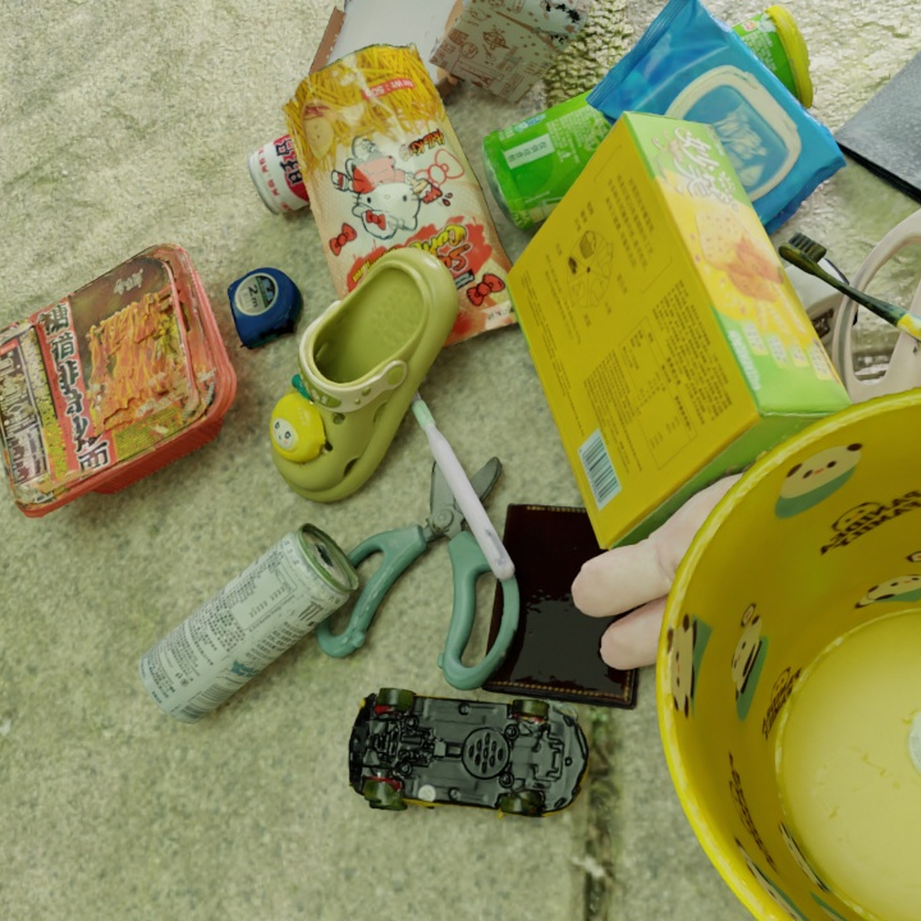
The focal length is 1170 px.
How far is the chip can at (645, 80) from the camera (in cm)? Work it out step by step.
Edges: (482, 148), (840, 150)
Physical size across the line of sight: about 24.3 cm
Size in pixels = sqrt((840 - 482)^2 + (150 - 148)^2) = 358 px
Depth = focal length * physical size / size in pixels = 1170 * 24.3 / 358 = 79.4 cm
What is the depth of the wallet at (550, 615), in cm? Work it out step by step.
Edges: (559, 506), (559, 702)
Physical size across the line of sight: about 12.1 cm
Size in pixels = 702 - 506 = 196 px
Depth = focal length * physical size / size in pixels = 1170 * 12.1 / 196 = 72.2 cm
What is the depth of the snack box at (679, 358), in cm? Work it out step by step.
Edges: (621, 117), (784, 442)
Physical size across the line of sight: about 21.4 cm
Size in pixels = sqrt((784 - 621)^2 + (442 - 117)^2) = 364 px
Depth = focal length * physical size / size in pixels = 1170 * 21.4 / 364 = 68.8 cm
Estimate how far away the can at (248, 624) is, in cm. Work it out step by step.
Edges: (154, 701), (341, 547)
Physical size across the line of sight: about 15.7 cm
Size in pixels = sqrt((341 - 154)^2 + (701 - 547)^2) = 242 px
Depth = focal length * physical size / size in pixels = 1170 * 15.7 / 242 = 75.9 cm
